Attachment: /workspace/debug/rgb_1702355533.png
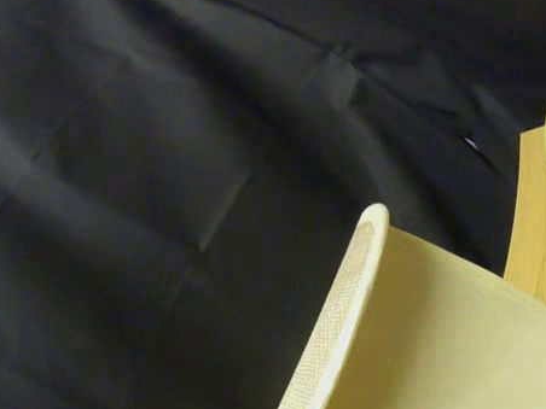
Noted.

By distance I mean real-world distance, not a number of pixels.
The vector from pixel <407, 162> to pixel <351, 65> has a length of 0.281 m.
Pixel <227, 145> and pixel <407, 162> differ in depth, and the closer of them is pixel <227, 145>.
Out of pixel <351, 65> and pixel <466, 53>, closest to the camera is pixel <466, 53>.
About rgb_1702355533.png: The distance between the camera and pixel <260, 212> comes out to 0.729 m.
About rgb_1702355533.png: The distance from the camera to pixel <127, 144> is 0.705 m.
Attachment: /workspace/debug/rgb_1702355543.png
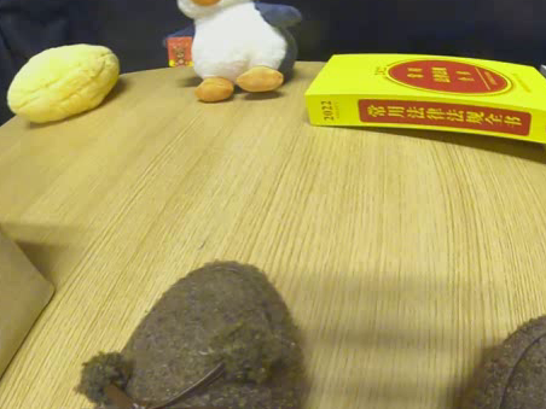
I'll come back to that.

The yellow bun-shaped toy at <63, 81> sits 0.458 m from the camera.
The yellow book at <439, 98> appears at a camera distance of 0.324 m.
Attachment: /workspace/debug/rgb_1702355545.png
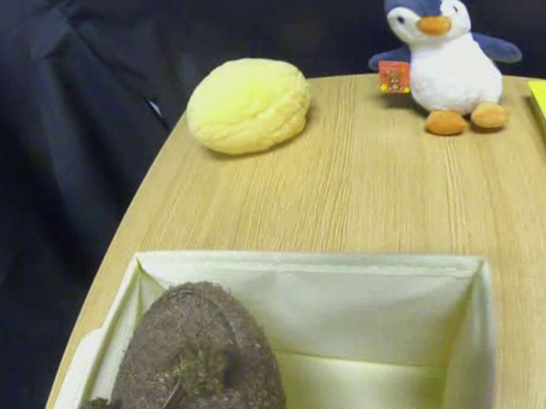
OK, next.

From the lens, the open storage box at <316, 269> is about 0.188 m away.
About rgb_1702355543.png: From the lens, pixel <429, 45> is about 0.568 m away.
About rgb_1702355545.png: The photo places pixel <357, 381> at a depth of 0.245 m.
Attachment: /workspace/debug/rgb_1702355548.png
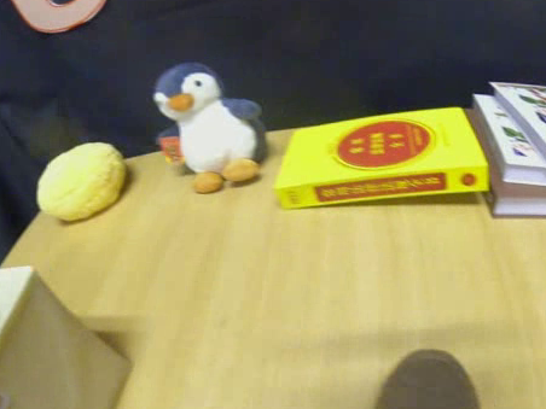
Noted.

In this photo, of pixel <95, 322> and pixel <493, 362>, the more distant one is pixel <95, 322>.
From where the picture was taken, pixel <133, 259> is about 0.508 m away.
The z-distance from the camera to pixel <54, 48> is 0.774 m.
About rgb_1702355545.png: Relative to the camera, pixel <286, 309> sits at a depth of 0.223 m.
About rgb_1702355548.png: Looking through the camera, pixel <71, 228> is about 0.623 m away.
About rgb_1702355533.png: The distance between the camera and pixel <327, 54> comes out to 0.839 m.
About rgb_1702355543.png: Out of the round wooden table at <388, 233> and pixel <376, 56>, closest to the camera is the round wooden table at <388, 233>.
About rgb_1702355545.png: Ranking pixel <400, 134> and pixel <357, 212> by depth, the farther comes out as pixel <400, 134>.
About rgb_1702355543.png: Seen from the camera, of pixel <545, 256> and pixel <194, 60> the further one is pixel <194, 60>.
